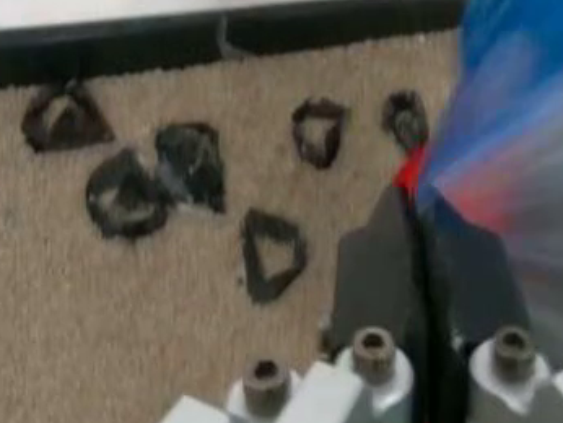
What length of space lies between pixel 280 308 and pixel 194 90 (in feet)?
0.578

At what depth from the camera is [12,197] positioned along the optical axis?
17.82 inches

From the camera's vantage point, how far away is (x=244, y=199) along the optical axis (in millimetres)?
493

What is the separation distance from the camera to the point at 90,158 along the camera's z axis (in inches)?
18.67

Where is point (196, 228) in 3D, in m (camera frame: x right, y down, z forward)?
(-0.072, 0.011, 0.474)

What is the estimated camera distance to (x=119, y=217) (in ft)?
1.521

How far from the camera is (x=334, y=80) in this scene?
55.4cm

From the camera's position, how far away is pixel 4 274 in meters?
0.432

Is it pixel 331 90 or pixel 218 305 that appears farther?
pixel 331 90

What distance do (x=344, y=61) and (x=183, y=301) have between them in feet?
0.840

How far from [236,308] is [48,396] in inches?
5.66

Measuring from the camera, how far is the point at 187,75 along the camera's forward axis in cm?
51.9

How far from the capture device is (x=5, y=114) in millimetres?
474

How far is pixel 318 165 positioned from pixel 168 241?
0.492ft

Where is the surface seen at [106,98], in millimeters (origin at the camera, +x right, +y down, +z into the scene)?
(-151, -75, 494)

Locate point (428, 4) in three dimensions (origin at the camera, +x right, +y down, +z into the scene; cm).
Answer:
(16.0, -16.9, 55.9)

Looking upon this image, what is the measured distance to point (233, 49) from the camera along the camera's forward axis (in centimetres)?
52.1

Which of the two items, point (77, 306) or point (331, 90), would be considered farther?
point (331, 90)

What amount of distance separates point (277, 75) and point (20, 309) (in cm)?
27.2

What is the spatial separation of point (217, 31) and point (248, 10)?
0.105 ft
